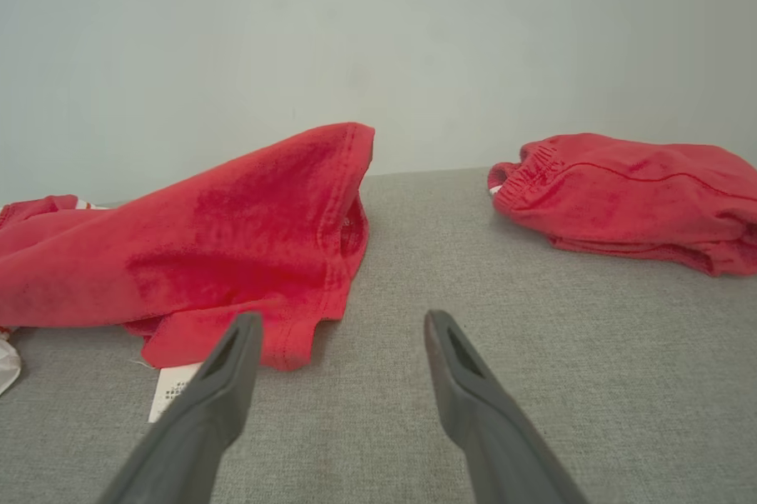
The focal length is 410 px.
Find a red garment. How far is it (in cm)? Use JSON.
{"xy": [670, 202], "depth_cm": 22.3}
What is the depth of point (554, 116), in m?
0.518
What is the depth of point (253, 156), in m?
0.224
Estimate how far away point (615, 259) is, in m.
0.250
